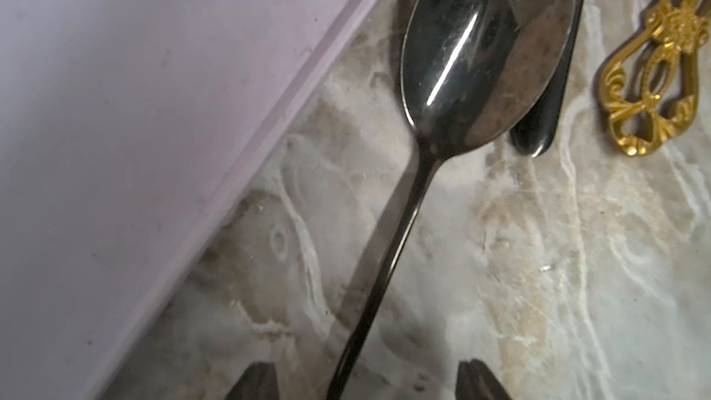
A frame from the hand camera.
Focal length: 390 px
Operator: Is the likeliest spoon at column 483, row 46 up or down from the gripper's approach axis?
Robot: up
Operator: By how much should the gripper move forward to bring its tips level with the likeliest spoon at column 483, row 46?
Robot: 1.3 in
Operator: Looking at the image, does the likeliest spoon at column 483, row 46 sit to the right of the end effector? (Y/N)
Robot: Y
